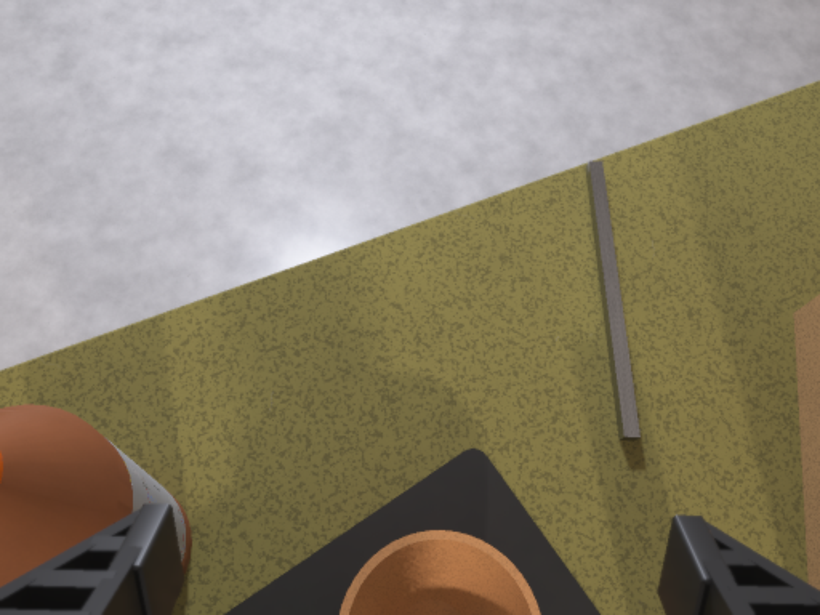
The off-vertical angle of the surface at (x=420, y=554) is 28 degrees.
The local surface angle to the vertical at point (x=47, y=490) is 30 degrees.
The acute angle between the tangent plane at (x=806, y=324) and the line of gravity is 0 degrees.
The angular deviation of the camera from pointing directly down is 26 degrees.
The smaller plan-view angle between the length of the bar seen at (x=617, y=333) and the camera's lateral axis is 90 degrees.
